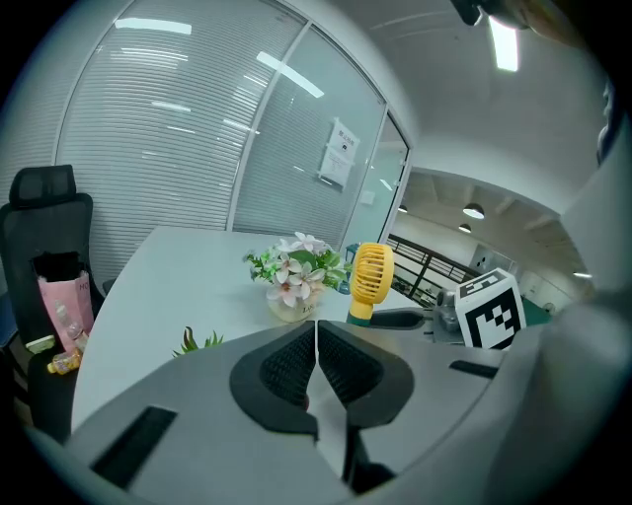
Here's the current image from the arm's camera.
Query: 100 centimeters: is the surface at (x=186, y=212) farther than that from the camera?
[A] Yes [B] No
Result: B
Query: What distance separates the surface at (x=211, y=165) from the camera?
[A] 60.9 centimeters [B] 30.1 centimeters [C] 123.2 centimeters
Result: A
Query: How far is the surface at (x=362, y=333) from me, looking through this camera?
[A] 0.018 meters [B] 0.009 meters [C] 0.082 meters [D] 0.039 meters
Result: C
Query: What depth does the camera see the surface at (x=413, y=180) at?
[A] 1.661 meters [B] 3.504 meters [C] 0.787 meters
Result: B
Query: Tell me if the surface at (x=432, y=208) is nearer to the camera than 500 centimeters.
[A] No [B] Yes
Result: B
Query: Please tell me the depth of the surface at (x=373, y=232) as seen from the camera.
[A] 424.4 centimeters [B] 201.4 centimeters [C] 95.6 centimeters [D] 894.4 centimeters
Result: B
